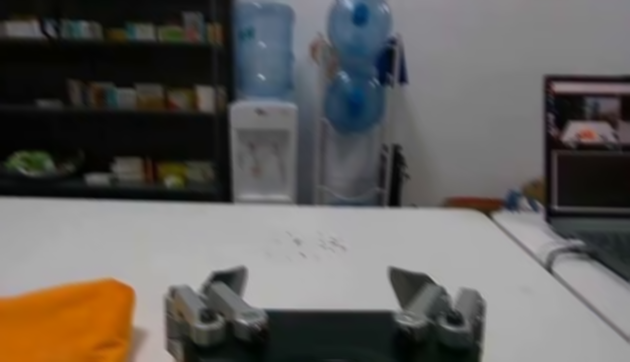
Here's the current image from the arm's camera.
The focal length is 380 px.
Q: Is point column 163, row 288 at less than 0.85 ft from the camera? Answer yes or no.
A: no
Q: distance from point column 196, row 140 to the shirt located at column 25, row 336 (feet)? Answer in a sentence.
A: They're about 5.6 ft apart.
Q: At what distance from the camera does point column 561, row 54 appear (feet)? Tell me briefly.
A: Somewhere near 6.2 ft.
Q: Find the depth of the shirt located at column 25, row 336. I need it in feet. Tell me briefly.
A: Estimated at 1.1 ft.
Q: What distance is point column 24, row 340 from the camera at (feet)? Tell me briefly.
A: Around 1.1 ft.
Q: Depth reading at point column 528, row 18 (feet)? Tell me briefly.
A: Roughly 6.0 ft.
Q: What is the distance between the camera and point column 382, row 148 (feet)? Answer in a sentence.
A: I'd say 6.5 ft.
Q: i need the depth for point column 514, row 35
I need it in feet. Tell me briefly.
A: Estimated at 6.1 ft.
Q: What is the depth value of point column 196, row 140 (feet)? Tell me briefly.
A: Somewhere near 6.5 ft.
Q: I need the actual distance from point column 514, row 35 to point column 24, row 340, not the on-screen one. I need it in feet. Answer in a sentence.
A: My estimate is 7.0 ft.
